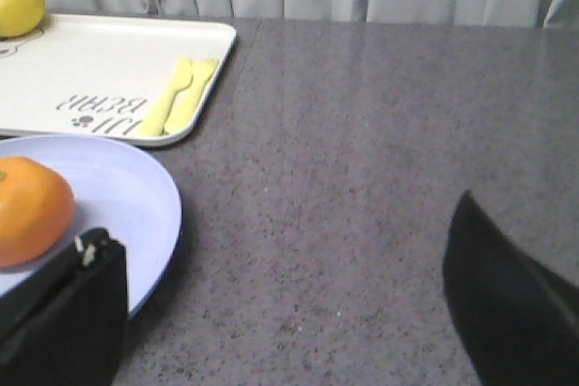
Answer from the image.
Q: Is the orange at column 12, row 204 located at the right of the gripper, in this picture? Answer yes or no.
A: no
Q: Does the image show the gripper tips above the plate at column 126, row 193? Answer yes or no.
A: no
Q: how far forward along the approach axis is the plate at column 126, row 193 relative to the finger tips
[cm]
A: 25.6 centimeters
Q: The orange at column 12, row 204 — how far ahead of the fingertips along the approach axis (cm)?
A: 18.3 centimeters
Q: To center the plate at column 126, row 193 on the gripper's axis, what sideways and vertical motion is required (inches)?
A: 4.5 inches to the left and 4.9 inches down
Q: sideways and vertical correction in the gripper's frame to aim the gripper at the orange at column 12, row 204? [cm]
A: 16.1 centimeters to the left and 9.1 centimeters down
